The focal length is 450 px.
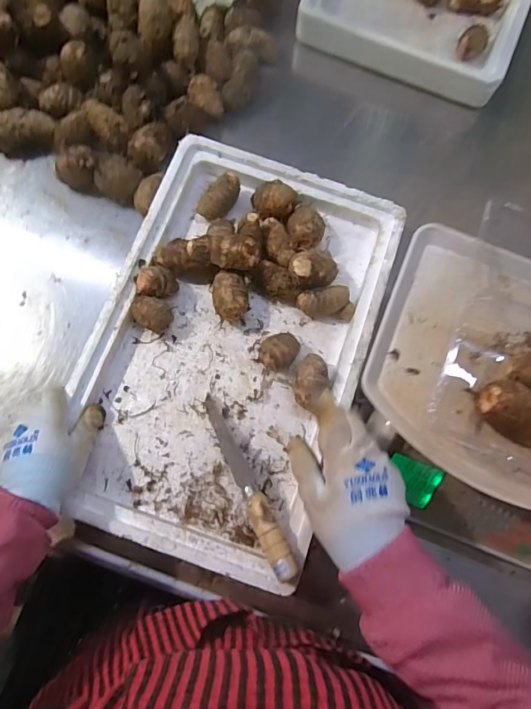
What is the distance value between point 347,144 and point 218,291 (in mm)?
319

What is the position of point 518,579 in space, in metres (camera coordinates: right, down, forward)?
(0.289, 0.256, 0.510)

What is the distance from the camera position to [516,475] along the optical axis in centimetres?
41.9

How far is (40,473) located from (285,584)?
0.850 ft

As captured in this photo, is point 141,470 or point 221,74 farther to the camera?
point 221,74

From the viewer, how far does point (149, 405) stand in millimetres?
513

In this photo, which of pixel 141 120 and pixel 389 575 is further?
pixel 141 120

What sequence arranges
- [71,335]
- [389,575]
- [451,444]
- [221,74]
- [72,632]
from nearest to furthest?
1. [389,575]
2. [451,444]
3. [72,632]
4. [71,335]
5. [221,74]

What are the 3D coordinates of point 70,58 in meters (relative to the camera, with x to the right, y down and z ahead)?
(-0.247, -0.374, 0.565)

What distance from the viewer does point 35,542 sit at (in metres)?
0.386

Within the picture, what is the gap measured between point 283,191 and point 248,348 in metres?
0.195

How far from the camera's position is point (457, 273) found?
0.459m

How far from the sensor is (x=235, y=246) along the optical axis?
497 mm

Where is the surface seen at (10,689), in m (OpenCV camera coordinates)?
(-0.247, 0.325, 0.433)

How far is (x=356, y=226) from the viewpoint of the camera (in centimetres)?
58.8

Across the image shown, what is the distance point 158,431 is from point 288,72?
554mm

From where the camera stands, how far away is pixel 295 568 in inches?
16.94

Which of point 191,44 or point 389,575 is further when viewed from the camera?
point 191,44

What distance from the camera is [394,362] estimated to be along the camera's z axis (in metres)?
0.434

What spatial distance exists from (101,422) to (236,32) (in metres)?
0.565

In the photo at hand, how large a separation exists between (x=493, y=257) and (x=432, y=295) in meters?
0.075

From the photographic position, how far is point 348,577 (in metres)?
0.343

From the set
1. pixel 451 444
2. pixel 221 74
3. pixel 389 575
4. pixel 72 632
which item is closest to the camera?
pixel 389 575
